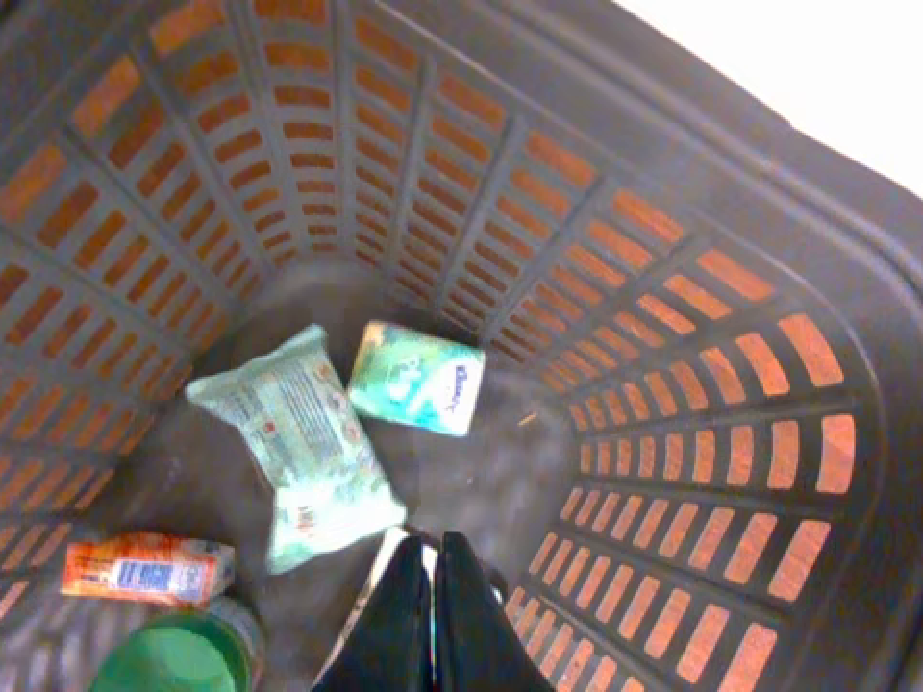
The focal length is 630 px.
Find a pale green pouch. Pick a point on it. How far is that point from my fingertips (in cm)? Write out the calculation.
Where the fingertips would meet: pixel (432, 568), depth ≈ 9.5 cm
Pale green pouch: pixel (279, 396), depth ≈ 35.5 cm
Ahead = object depth - fingertip depth = 35.5 - 9.5 = 26.0 cm
Right of the fingertips ≈ -8.9 cm
Down from the fingertips ≈ -0.6 cm
Distance = √(ahead² + right² + down²) = √(26.0² + (-8.9)² + (-0.6)²) = 27.5 cm
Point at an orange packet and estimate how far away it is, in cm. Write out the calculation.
Pixel: (152, 568)
Edges: (66, 559), (232, 576)
Size in pixels = √((232 - 66)² + (576 - 559)²) = 167 px
Actual size ≈ 8.3 cm
Depth = focal length × actual size / size in pixels = 630 × 8.3 / 167 = 31.3 cm
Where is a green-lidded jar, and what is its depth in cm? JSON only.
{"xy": [195, 652], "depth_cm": 28.5}
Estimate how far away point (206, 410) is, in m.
0.382
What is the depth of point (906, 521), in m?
0.163
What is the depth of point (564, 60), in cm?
17.4
